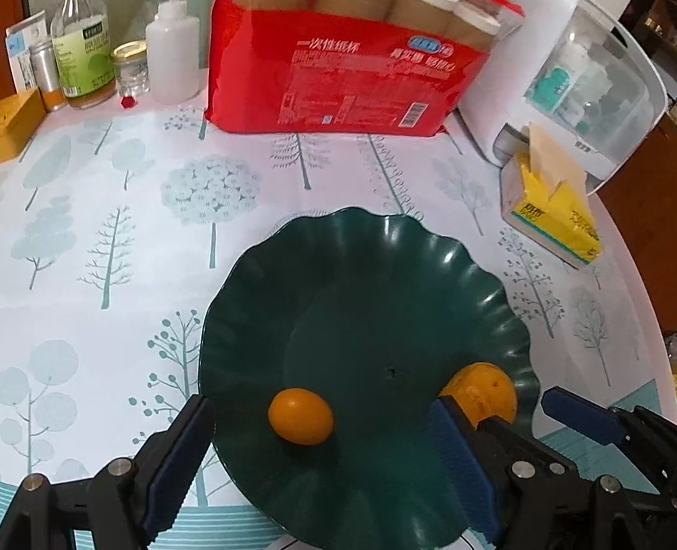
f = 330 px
Input: Is the spot at pixel (x=346, y=74) or the spot at pixel (x=293, y=305) the nearer one? Use a full sentence.
Output: The spot at pixel (x=346, y=74) and the spot at pixel (x=293, y=305) differ in depth, and the closer of them is the spot at pixel (x=293, y=305).
Input: the spot at pixel (x=321, y=528) or the spot at pixel (x=321, y=276) nearer to camera
Use a full sentence.
Output: Of the spot at pixel (x=321, y=276) and the spot at pixel (x=321, y=528), the one nearer the lens is the spot at pixel (x=321, y=528).
Input: is the camera less than 59 centimetres away from the spot at pixel (x=241, y=159)
Output: yes
